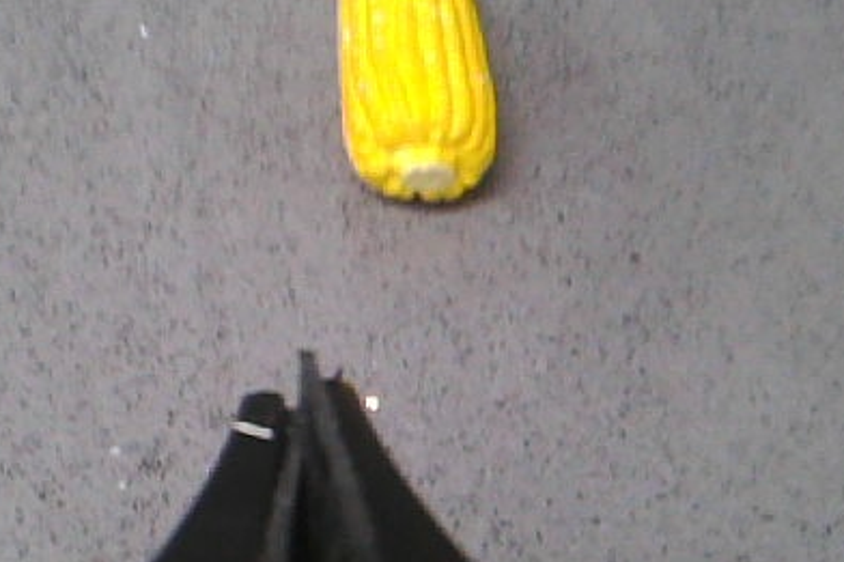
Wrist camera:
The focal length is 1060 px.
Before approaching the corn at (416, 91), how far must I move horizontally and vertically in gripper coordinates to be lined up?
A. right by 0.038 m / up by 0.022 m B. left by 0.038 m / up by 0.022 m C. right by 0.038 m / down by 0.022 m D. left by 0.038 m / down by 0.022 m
C
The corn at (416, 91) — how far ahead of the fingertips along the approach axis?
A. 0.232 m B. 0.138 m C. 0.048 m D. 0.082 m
A
